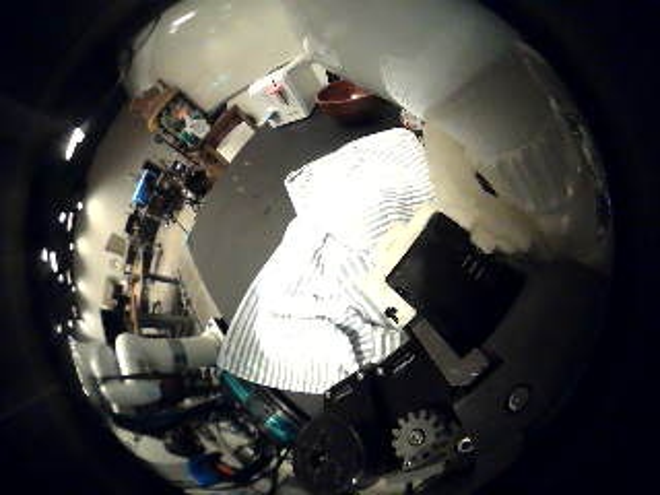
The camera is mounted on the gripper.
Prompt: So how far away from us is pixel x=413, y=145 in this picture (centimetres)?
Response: 25.9

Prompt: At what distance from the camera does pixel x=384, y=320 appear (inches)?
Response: 5.8

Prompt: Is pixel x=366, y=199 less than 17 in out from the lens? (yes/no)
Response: yes

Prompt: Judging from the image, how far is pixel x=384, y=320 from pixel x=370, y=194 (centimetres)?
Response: 20.0

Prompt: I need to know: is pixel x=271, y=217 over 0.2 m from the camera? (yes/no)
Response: yes

